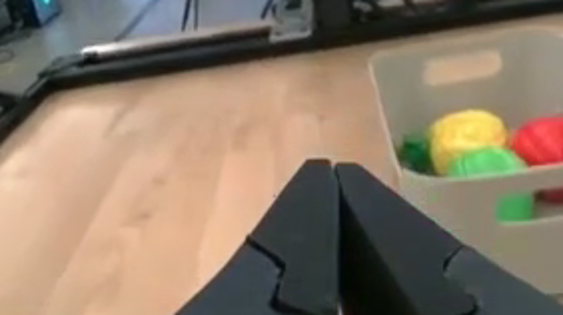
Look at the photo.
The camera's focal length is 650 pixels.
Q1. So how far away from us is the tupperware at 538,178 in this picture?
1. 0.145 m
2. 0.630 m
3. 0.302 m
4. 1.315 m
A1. 3.

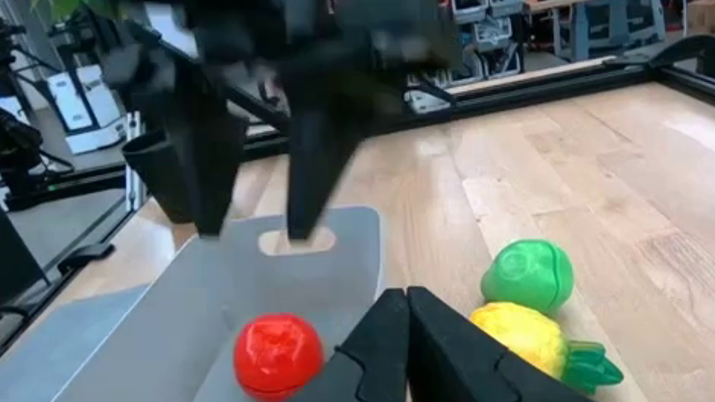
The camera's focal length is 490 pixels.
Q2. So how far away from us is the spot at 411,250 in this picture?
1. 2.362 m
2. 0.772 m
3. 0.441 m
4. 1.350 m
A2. 3.

